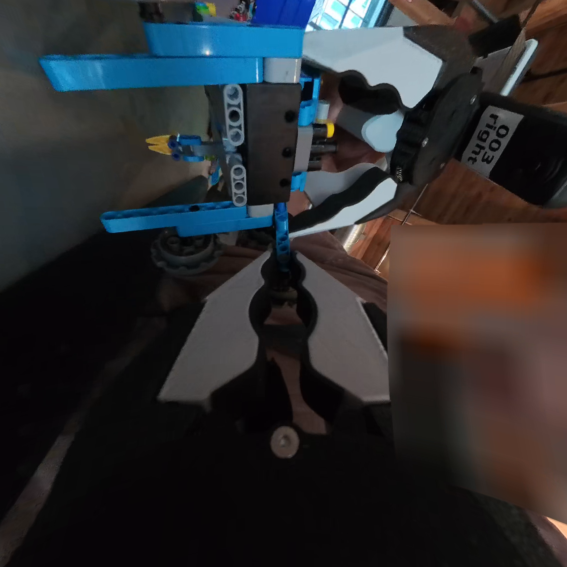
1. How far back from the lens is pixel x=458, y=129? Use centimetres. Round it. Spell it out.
Eighteen centimetres.
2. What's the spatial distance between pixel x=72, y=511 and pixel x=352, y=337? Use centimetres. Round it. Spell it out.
Seven centimetres.
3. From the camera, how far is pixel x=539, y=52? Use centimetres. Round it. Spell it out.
Two hundred eighty-one centimetres.
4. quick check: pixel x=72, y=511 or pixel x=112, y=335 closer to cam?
Pixel x=72, y=511.
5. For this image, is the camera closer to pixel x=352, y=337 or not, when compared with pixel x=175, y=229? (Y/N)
Y.
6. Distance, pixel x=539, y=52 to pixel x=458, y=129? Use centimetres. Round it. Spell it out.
Four hundred sixty-four centimetres.
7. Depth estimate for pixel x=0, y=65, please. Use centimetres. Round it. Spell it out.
Seven centimetres.
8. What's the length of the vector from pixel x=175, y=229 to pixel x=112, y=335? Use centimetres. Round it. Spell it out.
Seven centimetres.
